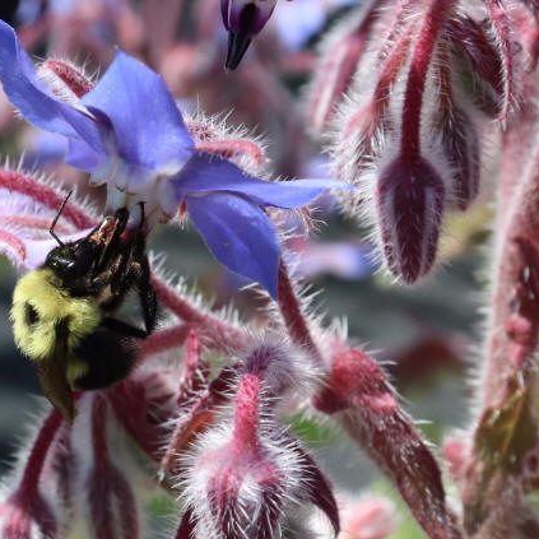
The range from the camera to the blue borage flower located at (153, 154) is 0.133 meters.
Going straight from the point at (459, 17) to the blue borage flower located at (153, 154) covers 0.030 meters.
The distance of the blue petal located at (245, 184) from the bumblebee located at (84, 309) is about 0.015 meters.
